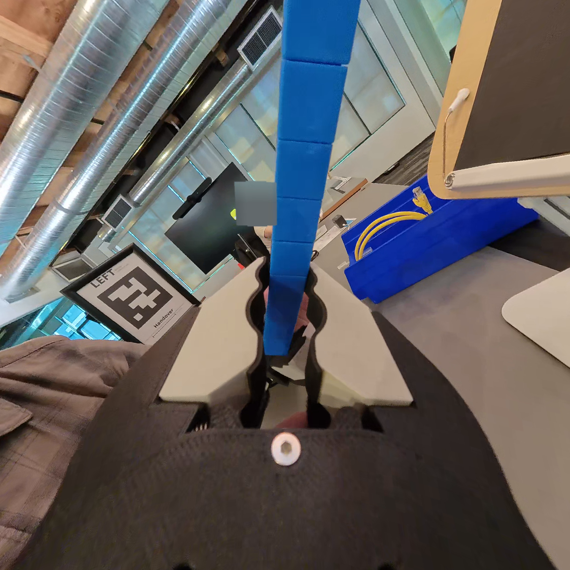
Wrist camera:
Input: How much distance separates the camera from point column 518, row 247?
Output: Close to 33.8 centimetres.
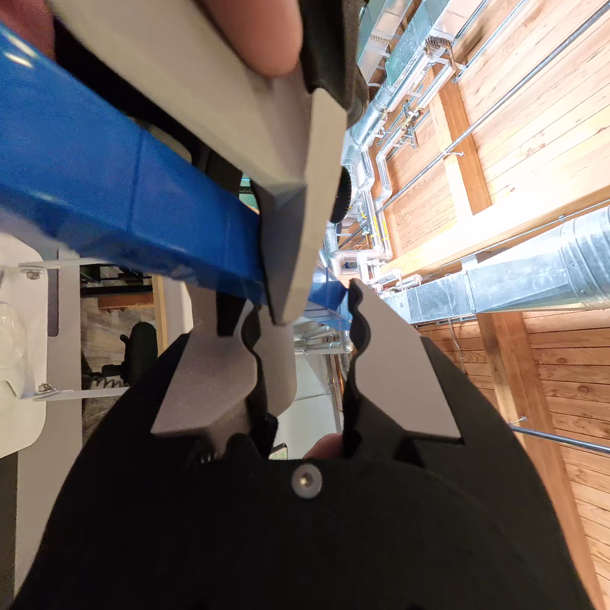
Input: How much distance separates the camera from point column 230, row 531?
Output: Close to 4.3 centimetres.
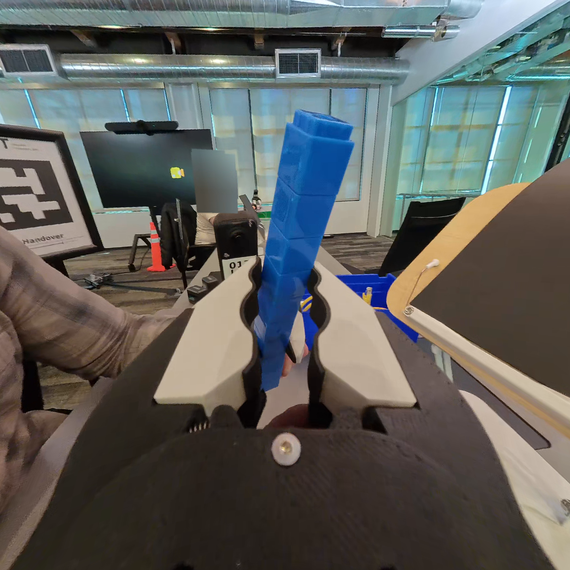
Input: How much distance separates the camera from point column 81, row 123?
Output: Close to 418.9 centimetres.
